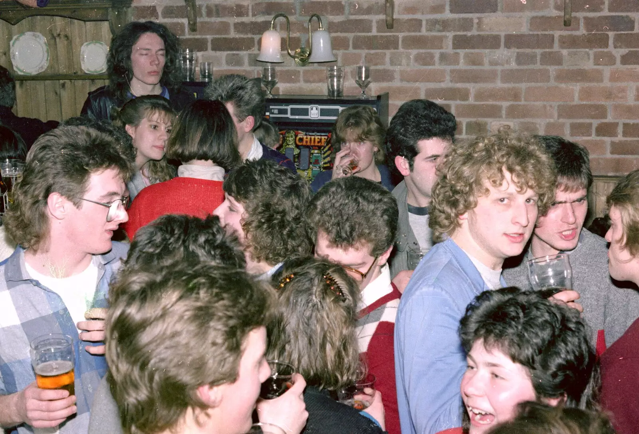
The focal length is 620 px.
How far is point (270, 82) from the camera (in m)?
4.914
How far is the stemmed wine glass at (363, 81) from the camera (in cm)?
484.0
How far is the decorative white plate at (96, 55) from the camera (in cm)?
550.0
